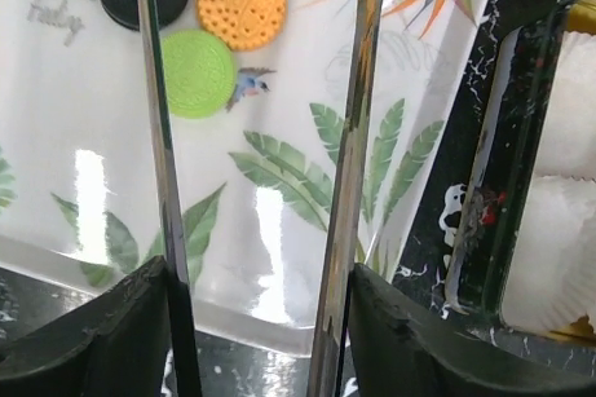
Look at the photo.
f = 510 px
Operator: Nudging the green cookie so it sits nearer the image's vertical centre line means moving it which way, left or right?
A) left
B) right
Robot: B
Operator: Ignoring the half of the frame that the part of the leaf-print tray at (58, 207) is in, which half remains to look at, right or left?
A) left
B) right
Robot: B
